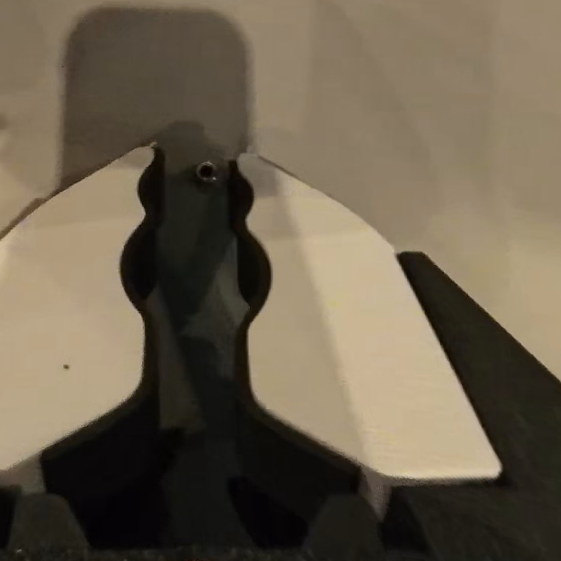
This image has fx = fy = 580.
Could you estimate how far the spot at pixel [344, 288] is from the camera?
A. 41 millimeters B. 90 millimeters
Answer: B
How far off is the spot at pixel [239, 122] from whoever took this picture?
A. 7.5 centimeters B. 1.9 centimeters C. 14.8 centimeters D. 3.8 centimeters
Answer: C
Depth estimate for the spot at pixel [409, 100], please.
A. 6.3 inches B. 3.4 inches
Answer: A
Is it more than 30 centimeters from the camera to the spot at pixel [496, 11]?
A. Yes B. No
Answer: B
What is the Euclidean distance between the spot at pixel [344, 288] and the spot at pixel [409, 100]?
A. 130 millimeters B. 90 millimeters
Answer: B
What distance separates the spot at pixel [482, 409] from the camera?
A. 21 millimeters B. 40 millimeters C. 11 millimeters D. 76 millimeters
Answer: D
